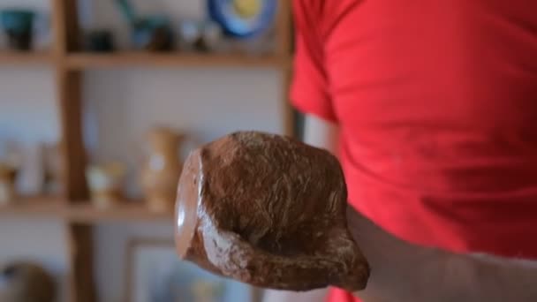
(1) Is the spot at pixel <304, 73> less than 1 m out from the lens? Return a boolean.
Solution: False
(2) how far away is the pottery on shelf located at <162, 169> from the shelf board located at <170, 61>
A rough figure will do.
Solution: 0.3 m.
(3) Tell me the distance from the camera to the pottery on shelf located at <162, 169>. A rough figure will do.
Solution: 2.7 m.
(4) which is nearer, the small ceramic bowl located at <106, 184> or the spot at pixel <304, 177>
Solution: The spot at pixel <304, 177>.
